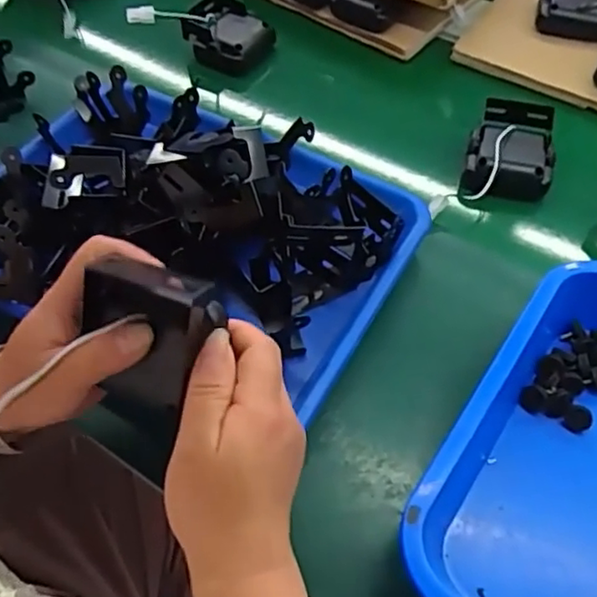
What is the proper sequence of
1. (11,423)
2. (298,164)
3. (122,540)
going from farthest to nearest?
1. (122,540)
2. (298,164)
3. (11,423)

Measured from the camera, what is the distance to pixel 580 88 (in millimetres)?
626

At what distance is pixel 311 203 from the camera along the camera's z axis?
19.38 inches

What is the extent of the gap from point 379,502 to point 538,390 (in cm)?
12.9

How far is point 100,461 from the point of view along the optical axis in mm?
611

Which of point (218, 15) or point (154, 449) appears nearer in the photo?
point (154, 449)

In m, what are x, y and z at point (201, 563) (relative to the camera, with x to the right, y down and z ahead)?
(-0.044, 0.120, 0.292)

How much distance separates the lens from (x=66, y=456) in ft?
1.970

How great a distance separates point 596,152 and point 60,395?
0.546 meters

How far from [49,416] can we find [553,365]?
318 mm

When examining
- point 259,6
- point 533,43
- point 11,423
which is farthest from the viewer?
point 259,6

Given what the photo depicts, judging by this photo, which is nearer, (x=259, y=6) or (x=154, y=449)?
(x=154, y=449)

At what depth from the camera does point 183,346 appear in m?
0.319

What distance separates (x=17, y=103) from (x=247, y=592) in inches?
21.37

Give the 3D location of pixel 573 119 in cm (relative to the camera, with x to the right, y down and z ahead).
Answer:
(26.7, -17.5, 62.6)

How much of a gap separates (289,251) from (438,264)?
14.9 cm

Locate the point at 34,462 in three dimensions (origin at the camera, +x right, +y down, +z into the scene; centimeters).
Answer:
(-24.6, 15.3, 59.4)

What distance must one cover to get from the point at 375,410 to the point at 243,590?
0.620 ft

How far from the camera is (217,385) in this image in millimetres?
299

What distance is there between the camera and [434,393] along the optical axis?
46.6cm

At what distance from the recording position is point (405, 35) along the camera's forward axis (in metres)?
0.689

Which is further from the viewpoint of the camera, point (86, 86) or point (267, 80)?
point (267, 80)

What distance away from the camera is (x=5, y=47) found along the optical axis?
0.662 meters
